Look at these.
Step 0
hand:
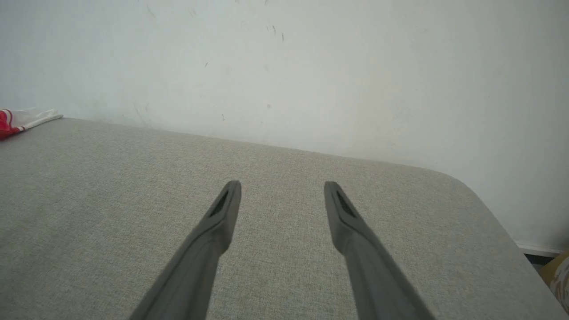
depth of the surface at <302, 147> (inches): 23.1
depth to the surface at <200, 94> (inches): 21.9
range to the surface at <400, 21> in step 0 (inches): 15.5
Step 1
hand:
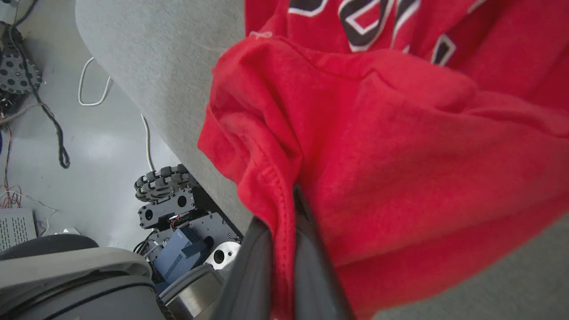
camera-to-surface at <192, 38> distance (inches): 8.3
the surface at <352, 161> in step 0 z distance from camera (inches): 17.1
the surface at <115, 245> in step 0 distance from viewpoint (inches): 9.1
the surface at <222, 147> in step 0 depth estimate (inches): 17.0
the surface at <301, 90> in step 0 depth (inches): 19.7
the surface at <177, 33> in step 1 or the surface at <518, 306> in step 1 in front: surface at <518, 306> in step 1
